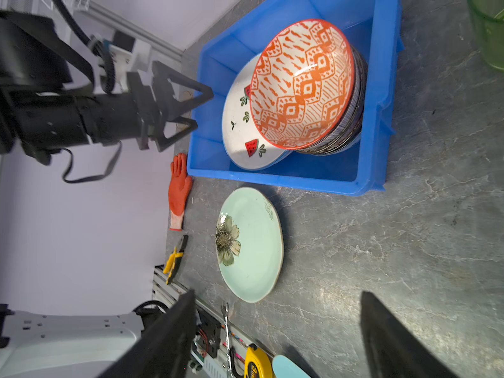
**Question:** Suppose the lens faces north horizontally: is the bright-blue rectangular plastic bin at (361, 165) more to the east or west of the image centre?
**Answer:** east

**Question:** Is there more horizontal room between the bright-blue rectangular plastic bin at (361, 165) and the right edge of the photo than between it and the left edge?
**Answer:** no

